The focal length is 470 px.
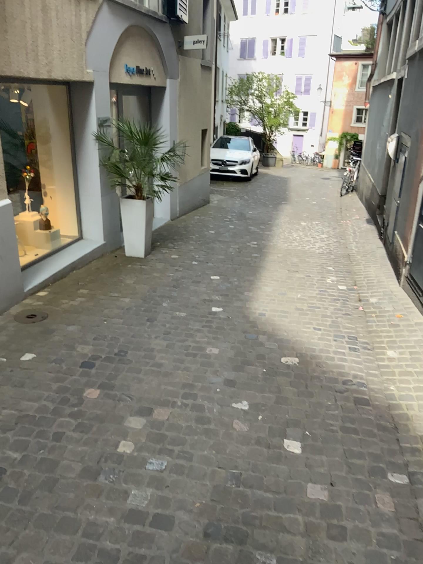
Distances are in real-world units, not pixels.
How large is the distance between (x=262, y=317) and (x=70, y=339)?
1618mm

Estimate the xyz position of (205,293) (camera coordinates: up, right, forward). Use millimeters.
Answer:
(-169, -56, 4633)

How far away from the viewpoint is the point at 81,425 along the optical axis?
2.53 m

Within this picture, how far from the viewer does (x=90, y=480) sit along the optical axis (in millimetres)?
2148

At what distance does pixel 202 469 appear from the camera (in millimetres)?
2264

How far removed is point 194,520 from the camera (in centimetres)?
197

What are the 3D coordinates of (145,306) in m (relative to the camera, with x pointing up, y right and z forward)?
(-0.27, -0.58, 4.22)

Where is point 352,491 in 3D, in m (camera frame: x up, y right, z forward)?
(-1.00, 0.66, 2.18)

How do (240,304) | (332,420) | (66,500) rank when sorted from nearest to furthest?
(66,500) < (332,420) < (240,304)

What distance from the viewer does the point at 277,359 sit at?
3.39 meters

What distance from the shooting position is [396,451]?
8.07 ft

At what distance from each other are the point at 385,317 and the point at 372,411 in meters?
1.60

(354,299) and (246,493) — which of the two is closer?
(246,493)

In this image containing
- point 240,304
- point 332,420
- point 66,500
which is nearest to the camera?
point 66,500

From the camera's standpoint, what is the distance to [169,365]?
320 cm

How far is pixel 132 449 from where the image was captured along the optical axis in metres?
2.37

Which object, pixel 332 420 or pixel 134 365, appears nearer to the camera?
pixel 332 420

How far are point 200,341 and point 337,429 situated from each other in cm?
130

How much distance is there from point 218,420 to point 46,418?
3.09 feet

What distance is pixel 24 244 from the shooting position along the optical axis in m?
4.01

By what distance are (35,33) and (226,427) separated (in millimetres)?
3459

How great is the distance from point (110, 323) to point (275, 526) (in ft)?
7.37

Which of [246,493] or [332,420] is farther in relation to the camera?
[332,420]
